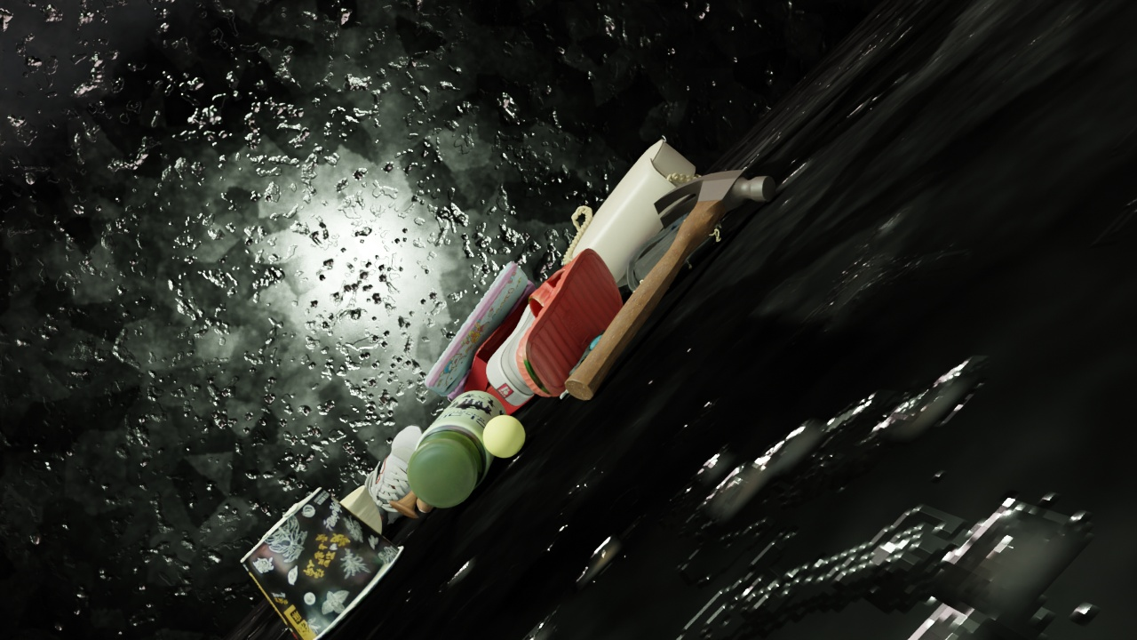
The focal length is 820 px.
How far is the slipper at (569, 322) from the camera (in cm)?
93.5
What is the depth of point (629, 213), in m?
1.086
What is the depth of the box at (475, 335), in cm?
118.8
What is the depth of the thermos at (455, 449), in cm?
85.6
